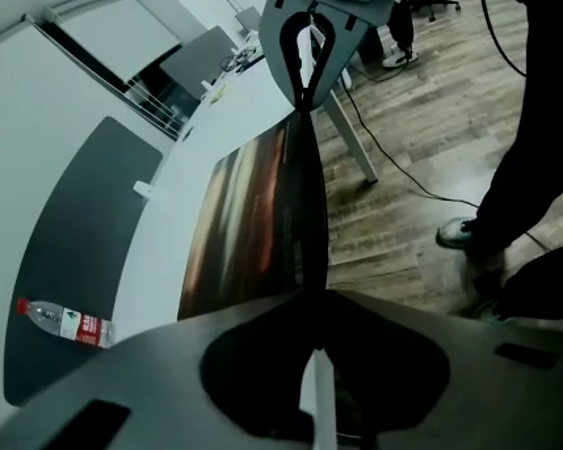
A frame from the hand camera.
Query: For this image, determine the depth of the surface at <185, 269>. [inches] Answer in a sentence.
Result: It's roughly 10.0 inches from the lens.
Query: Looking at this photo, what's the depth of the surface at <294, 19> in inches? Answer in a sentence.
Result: It's about 4.6 inches away.
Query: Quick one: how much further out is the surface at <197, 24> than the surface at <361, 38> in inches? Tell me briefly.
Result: by 32.6 inches
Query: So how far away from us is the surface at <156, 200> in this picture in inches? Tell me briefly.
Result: Somewhere near 19.9 inches.
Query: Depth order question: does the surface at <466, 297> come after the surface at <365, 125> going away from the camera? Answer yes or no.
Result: No
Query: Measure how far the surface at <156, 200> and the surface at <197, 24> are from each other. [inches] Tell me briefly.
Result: approx 55.4 inches
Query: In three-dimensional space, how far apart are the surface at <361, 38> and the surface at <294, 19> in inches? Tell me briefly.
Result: ~2.5 inches
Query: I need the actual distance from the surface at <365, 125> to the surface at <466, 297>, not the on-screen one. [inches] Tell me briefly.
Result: Roughly 45.0 inches.
